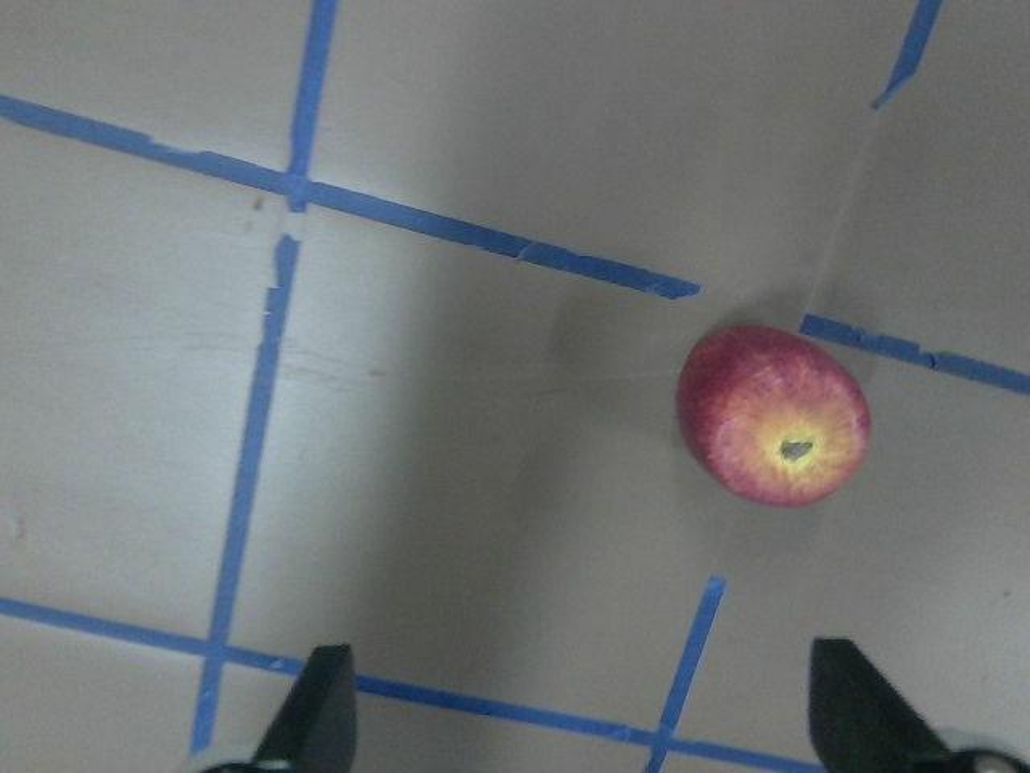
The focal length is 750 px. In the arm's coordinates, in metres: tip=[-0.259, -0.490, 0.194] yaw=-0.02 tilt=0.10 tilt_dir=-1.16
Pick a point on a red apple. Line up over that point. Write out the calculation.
Red apple: pixel (774, 417)
Where the gripper would land: (530, 426)
Offset right in the image ≈ 0.095 m
Offset up in the image ≈ 0.015 m
Image right, in the arm's axes = (cos(yaw), sin(yaw)) = (cos(-0.02), sin(-0.02)) = (1.000, -0.020)
Image up, in the arm's axes = (-sin(yaw), cos(yaw)) = (0.020, 1.000)
Move = offset right × image right + offset up × image up = 0.095 × (1.000, -0.020) + 0.015 × (0.020, 1.000) = (0.095, 0.013) m
Goal = tip + move = (-0.259, -0.490) + (0.095, 0.013) = (-0.164, -0.477) m
Distance to move = √(0.095² + 0.013²) = 0.096 m
Lined up already (within 0.02 m)? 0.096 ≥ 0.02, so no
